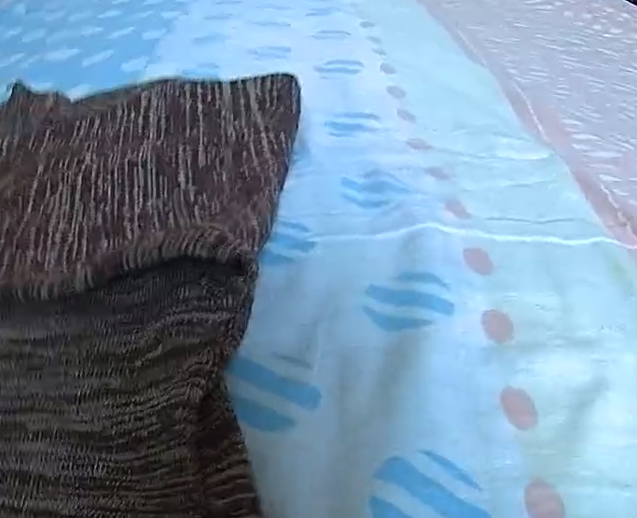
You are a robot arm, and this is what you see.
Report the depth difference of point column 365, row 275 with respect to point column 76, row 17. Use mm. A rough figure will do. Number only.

-393

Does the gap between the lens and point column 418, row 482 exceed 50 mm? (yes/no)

yes

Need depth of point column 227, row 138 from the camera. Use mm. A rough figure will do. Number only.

264

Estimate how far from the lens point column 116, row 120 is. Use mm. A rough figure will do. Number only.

288

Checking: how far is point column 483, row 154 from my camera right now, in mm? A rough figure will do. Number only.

266

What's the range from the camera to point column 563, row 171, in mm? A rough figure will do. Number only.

254

